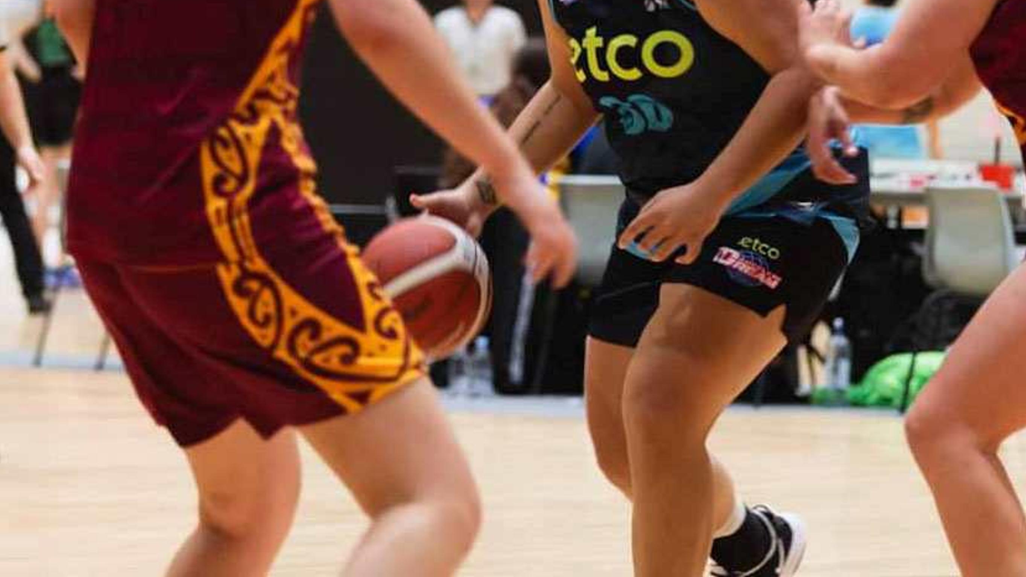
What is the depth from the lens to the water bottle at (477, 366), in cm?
2134.4
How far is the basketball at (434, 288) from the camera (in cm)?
690.2
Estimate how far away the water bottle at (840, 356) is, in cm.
2064.1
